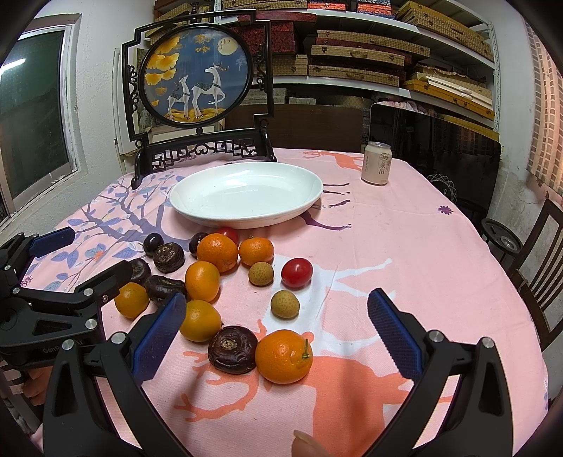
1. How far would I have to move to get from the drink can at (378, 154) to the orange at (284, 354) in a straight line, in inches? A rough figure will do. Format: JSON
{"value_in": 17}
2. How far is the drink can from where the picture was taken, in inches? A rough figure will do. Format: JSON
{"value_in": 16}
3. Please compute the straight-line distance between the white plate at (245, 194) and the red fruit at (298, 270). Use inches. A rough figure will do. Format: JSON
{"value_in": 9}
